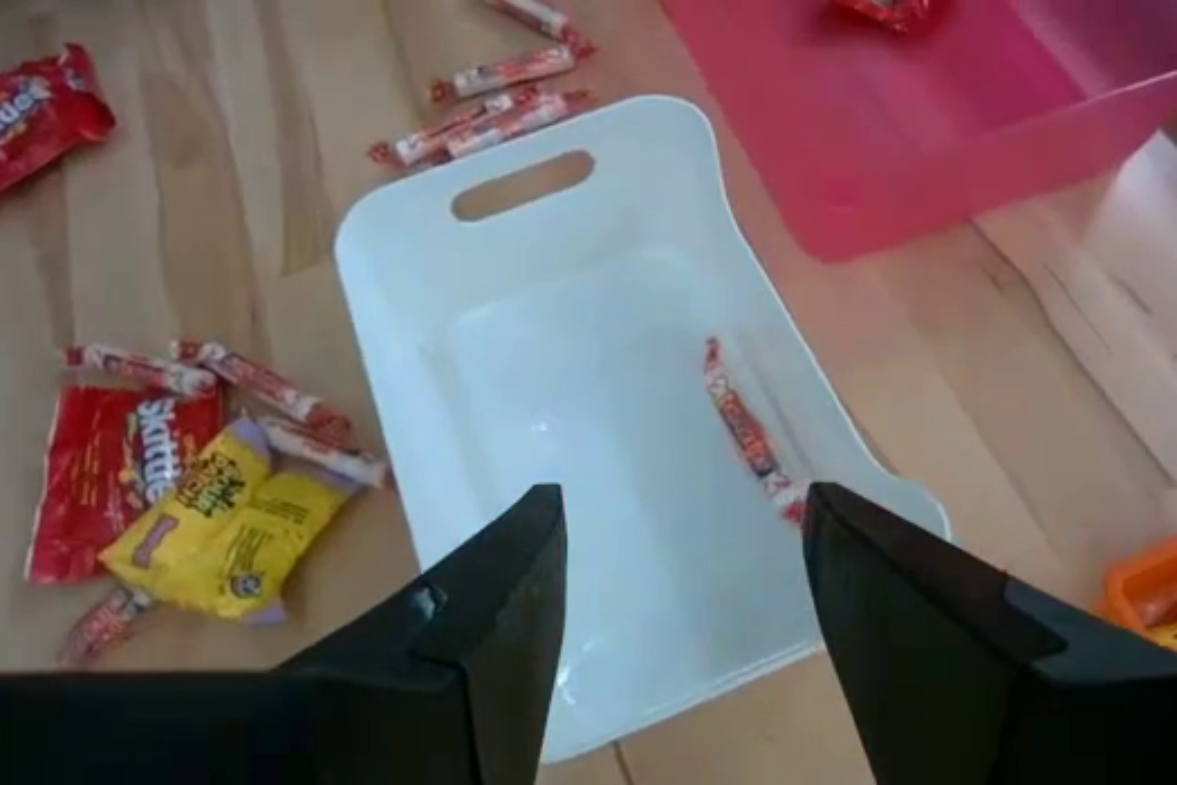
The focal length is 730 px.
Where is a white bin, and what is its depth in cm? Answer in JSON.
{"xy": [483, 315], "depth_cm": 32.0}
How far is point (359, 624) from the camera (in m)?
0.07
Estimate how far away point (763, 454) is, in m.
0.28
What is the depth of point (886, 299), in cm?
31.6
